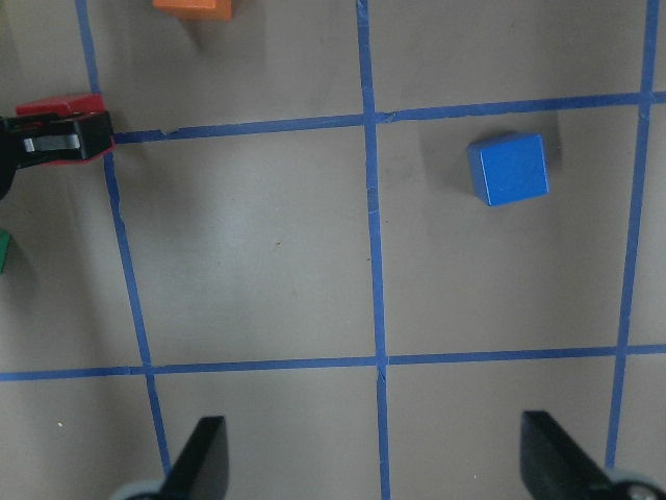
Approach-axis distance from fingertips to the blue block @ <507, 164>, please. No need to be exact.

239 millimetres

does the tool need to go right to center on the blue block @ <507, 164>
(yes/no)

yes

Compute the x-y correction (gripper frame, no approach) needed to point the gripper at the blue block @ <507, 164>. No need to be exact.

right: 123 millimetres, then up: 104 millimetres

